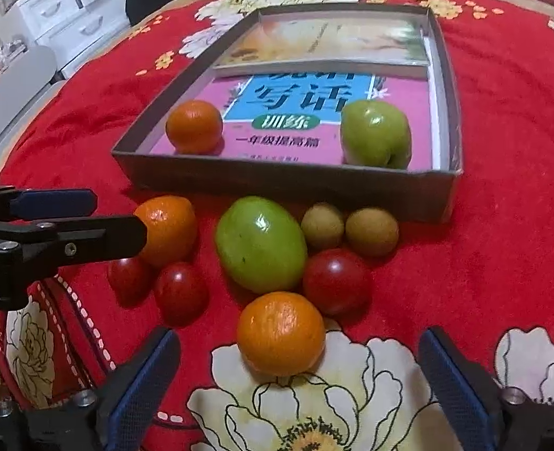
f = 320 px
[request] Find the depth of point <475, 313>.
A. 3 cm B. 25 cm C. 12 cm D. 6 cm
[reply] C
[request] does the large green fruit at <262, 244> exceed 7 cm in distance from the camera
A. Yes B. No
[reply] A
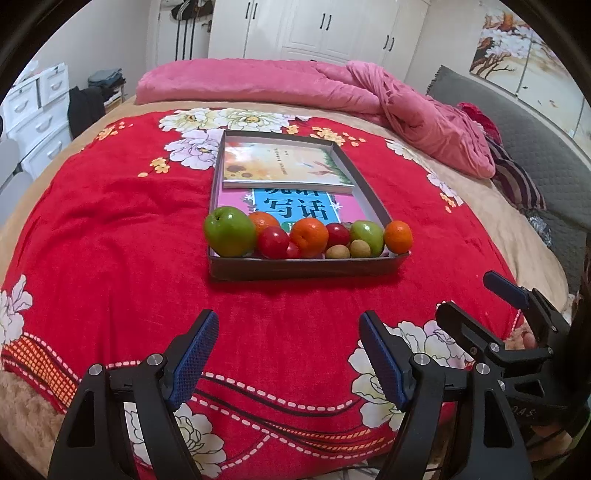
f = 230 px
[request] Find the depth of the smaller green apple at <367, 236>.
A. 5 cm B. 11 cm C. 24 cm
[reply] C
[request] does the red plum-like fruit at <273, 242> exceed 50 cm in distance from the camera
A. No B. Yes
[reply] A
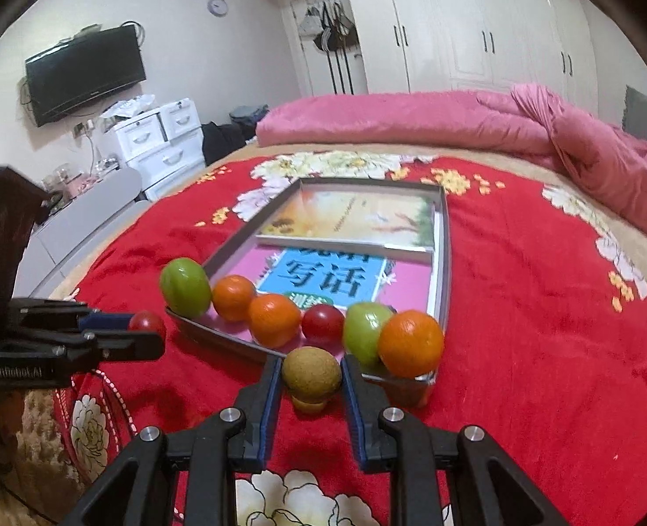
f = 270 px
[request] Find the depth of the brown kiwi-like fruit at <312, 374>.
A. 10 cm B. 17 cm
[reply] A
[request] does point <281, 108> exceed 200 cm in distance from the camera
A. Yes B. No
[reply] B
